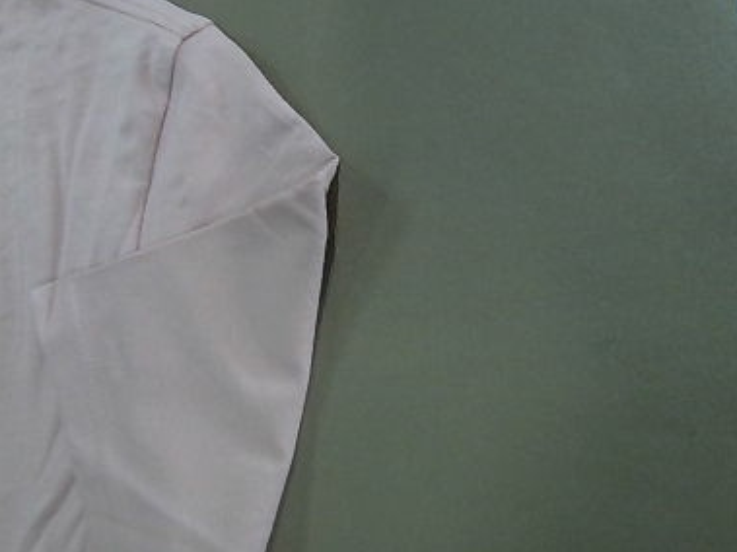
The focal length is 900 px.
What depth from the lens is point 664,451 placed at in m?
0.267

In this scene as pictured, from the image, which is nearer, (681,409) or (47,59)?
(681,409)

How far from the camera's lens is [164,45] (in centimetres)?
34.0

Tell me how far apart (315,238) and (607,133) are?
104 mm

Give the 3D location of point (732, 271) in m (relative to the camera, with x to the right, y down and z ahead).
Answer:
(0.109, -0.001, 0.264)

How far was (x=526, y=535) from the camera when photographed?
0.279 metres

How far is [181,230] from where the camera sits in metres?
0.330

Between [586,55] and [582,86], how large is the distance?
0.034ft

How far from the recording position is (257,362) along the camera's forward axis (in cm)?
31.6

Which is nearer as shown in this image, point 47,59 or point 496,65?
point 496,65

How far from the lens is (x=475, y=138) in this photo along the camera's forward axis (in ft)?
0.971

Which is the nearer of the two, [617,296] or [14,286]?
[617,296]

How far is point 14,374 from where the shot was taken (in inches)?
13.83

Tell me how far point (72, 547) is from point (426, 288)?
0.159 metres

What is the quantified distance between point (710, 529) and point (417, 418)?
0.095m

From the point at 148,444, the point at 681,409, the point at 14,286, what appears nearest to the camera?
the point at 681,409

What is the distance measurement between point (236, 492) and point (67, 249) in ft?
0.372

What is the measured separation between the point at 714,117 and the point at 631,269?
5.4 cm

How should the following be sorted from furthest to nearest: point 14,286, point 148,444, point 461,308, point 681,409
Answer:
point 14,286, point 148,444, point 461,308, point 681,409

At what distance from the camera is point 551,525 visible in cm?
27.7

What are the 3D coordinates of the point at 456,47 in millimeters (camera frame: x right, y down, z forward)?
(30, -78, 301)

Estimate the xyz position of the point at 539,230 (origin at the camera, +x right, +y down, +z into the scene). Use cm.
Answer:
(5.5, -1.5, 28.6)

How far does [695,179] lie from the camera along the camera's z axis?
0.270 m
